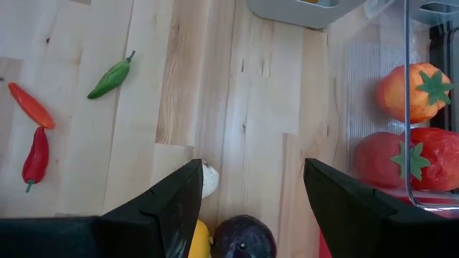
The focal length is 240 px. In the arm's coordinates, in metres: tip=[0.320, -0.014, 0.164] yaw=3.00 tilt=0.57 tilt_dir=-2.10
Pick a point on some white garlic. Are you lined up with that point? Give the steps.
White garlic: at (209, 178)
Where the gripper would land: (206, 168)
Gap right in the image ~ -0.003 m
Gap up in the image ~ -0.010 m
Image right, in the arm's axes = (cos(yaw), sin(yaw)) = (cos(3.00), sin(3.00)) = (-0.990, 0.141)
Image up, in the arm's axes = (-sin(yaw), cos(yaw)) = (-0.141, -0.990)
Move = gap right * image right + gap up * image up = -0.003 * (-0.990, 0.141) + (-0.010) * (-0.141, -0.990) = (0.004, 0.009) m
New position = tip + move = (0.320, -0.014) + (0.004, 0.009) = (0.324, -0.005) m
Length of the move = sqrt(0.004**2 + 0.009**2) = 0.010 m
Lined up (within 0.02 m)? 0.010 < 0.02, so yes
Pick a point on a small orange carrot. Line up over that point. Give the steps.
Small orange carrot: at (30, 105)
Where the gripper would land: (206, 168)
Gap right in the image ~ -0.176 m
Gap up in the image ~ 0.060 m
Image right, in the arm's axes = (cos(yaw), sin(yaw)) = (cos(3.00), sin(3.00)) = (-0.990, 0.141)
Image up, in the arm's axes = (-sin(yaw), cos(yaw)) = (-0.141, -0.990)
Move = gap right * image right + gap up * image up = -0.176 * (-0.990, 0.141) + 0.060 * (-0.141, -0.990) = (0.166, -0.084) m
New position = tip + move = (0.320, -0.014) + (0.166, -0.084) = (0.486, -0.098) m
Length of the move = sqrt(0.166**2 + (-0.084)**2) = 0.186 m
Lined up to begin with (within 0.02 m)? 0.186 >= 0.02, so no
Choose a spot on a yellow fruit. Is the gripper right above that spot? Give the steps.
Yellow fruit: at (199, 240)
Where the gripper would land: (206, 168)
Gap right in the image ~ -0.010 m
Gap up in the image ~ -0.068 m
Image right, in the arm's axes = (cos(yaw), sin(yaw)) = (cos(3.00), sin(3.00)) = (-0.990, 0.141)
Image up, in the arm's axes = (-sin(yaw), cos(yaw)) = (-0.141, -0.990)
Move = gap right * image right + gap up * image up = -0.010 * (-0.990, 0.141) + (-0.068) * (-0.141, -0.990) = (0.019, 0.066) m
New position = tip + move = (0.320, -0.014) + (0.019, 0.066) = (0.339, 0.052) m
Length of the move = sqrt(0.019**2 + 0.066**2) = 0.069 m
Lined up (within 0.02 m)? 0.069 >= 0.02, so no
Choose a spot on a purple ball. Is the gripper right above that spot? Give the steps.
Purple ball: at (244, 237)
Where the gripper would land: (206, 168)
Gap right in the image ~ 0.032 m
Gap up in the image ~ -0.065 m
Image right, in the arm's axes = (cos(yaw), sin(yaw)) = (cos(3.00), sin(3.00)) = (-0.990, 0.141)
Image up, in the arm's axes = (-sin(yaw), cos(yaw)) = (-0.141, -0.990)
Move = gap right * image right + gap up * image up = 0.032 * (-0.990, 0.141) + (-0.065) * (-0.141, -0.990) = (-0.023, 0.069) m
New position = tip + move = (0.320, -0.014) + (-0.023, 0.069) = (0.297, 0.055) m
Length of the move = sqrt((-0.023)**2 + 0.069**2) = 0.073 m
Lined up (within 0.02 m)? 0.073 >= 0.02, so no
